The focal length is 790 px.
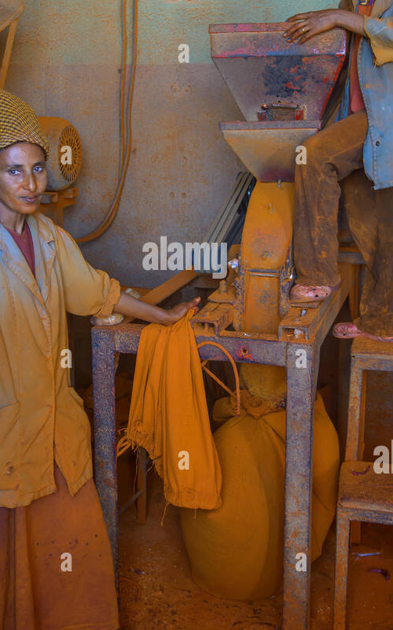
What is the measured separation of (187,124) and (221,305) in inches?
61.9

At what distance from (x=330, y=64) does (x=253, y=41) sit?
0.31 meters

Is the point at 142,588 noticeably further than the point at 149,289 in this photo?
No

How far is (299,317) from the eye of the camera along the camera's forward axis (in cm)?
282

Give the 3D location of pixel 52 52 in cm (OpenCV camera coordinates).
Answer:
(-80, -146, 431)

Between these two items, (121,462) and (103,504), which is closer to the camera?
(103,504)

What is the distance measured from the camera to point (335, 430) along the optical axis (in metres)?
3.51

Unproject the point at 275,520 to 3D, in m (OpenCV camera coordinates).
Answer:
(0.32, 0.81, 3.15)

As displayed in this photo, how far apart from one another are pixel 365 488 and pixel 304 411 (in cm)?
46

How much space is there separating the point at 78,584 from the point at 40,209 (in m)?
1.91

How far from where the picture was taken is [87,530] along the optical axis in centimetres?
289

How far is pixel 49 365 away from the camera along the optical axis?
108 inches

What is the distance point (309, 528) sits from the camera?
2874mm

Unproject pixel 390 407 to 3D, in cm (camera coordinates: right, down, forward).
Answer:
(102, 48, 416)

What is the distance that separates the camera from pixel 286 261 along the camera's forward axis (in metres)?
2.95

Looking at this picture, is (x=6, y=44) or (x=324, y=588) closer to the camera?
(x=324, y=588)

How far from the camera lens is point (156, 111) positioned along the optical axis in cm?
421

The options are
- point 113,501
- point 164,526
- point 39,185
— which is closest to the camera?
point 39,185

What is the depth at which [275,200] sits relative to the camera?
122 inches

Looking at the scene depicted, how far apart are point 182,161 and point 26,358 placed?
1921 mm

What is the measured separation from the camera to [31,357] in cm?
268

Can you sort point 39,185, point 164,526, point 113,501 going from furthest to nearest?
1. point 164,526
2. point 113,501
3. point 39,185

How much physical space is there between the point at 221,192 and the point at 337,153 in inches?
50.3
